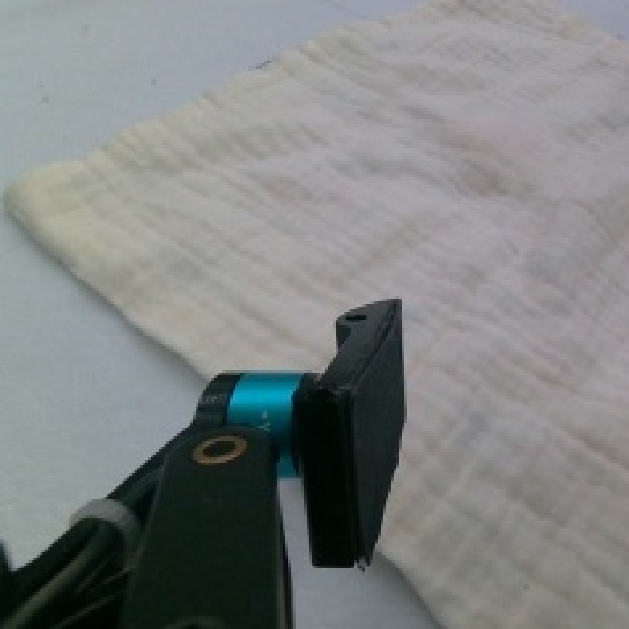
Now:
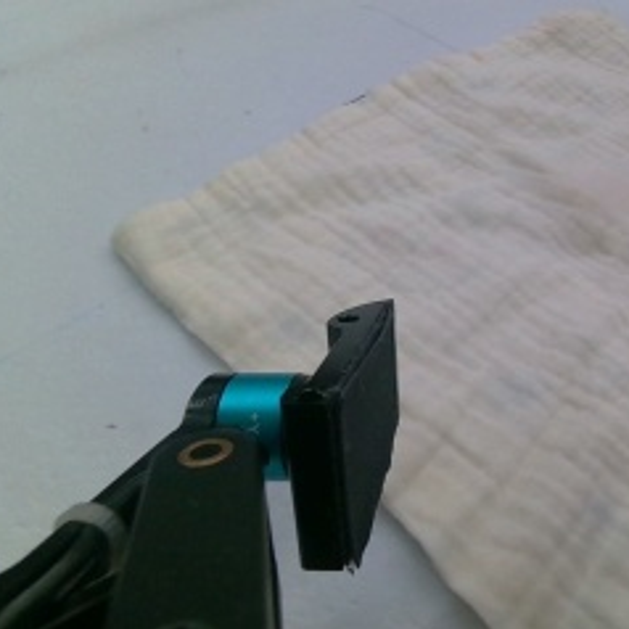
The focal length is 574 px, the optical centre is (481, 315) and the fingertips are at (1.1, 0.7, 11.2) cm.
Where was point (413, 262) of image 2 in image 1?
[308, 208]
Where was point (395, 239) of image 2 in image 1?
[291, 188]
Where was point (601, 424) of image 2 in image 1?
[482, 341]
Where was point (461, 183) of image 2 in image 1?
[361, 136]
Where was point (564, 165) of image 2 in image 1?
[465, 115]
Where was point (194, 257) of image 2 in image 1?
[86, 211]
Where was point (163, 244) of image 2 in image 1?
[55, 200]
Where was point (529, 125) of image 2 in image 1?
[433, 81]
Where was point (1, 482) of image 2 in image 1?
out of view
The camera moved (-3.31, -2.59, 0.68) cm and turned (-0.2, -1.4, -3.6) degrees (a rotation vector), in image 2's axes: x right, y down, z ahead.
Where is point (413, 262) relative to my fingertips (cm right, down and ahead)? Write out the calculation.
Match in image 1: (308, 208)
Lens distortion: small
With the camera's turn undone = (308, 208) rotated by (0.2, 1.4, 3.6) degrees = (330, 197)
Shift in x = 330 - 413 = -83 px
Pixels from centre = 330 - 481 = -151 px
Depth = (focal length × move right - pixels from centre × move ahead) / shift = (574 × (-3.31) - (-151) × 0.68) / (-83) = (-1899.94 - (-102.68)) / (-83) = -1797.26 / (-83) = 21.7 cm
Right of the camera = (x - centre x) × depth / focal length = (413 - 481) × 21.7 / 574 = -2.6 cm
Down from the camera = (y - centre y) × depth / focal length = (262 - 315) × 21.7 / 574 = -2.0 cm
From the fingertips = (right, down, depth) - fingertips = (-2.6, -2.0, 21.7) - (1.1, 0.7, 11.2) = (-3.7, -2.7, 10.5) cm
Between the fingers? no
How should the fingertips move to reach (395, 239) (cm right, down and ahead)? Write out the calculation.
Match in image 1: (291, 188)
Lens distortion: small
With the camera's turn undone = (291, 188) rotated by (0.2, 1.4, 3.6) degrees = (315, 176)
Shift in x = 315 - 395 = -80 px
Pixels from centre = 315 - 481 = -166 px
Depth = (focal length × move right - pixels from centre × move ahead) / shift = (574 × (-3.31) - (-166) × 0.68) / (-80) = (-1899.94 - (-112.88)) / (-80) = -1787.06 / (-80) = 22.3 cm
Right of the camera = (x - centre x) × depth / focal length = (395 - 481) × 22.3 / 574 = -3.3 cm
Down from the camera = (y - centre y) × depth / focal length = (239 - 315) × 22.3 / 574 = -3.0 cm
From the fingertips = (right, down, depth) - fingertips = (-3.3, -3.0, 22.3) - (1.1, 0.7, 11.2) = (-4.4, -3.7, 11.1) cm
Between the fingers? no
